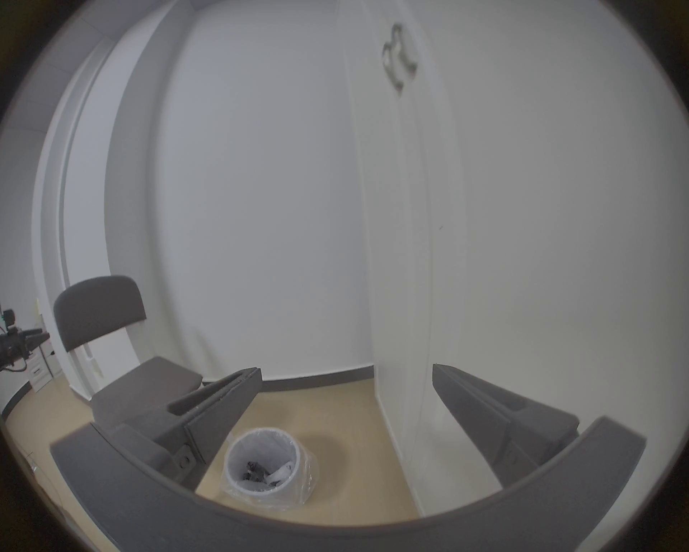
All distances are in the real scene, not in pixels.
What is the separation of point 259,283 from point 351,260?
43.3 cm

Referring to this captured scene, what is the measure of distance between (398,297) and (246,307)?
2.393 feet

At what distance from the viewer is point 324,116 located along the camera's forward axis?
0.682 m

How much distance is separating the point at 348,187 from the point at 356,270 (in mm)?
371

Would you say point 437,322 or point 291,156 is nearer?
point 437,322

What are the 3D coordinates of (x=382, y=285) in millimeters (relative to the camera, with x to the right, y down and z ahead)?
(96, 22, 464)

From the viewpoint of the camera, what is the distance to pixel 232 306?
0.800m

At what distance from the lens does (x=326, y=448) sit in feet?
1.912

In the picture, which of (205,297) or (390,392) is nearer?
(390,392)

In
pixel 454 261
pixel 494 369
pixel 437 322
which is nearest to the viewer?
pixel 494 369

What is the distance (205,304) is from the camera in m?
0.779

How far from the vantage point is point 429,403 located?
0.258m

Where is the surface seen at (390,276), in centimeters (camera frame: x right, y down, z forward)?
(10.1, -0.1, 39.6)

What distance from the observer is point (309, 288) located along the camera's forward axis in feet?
2.728

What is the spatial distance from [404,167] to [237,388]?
0.319 m

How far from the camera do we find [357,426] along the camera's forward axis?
67.8 centimetres

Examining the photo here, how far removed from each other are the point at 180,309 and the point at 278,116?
3.489 ft

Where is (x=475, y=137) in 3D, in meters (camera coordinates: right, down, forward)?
(0.115, -0.122, 0.118)

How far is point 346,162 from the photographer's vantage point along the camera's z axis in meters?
0.742

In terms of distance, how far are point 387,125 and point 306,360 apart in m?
0.984

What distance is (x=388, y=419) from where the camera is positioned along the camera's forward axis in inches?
21.70

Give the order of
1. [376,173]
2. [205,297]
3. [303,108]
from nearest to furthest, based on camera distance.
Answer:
1. [376,173]
2. [303,108]
3. [205,297]

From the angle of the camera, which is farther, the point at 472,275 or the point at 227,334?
the point at 227,334
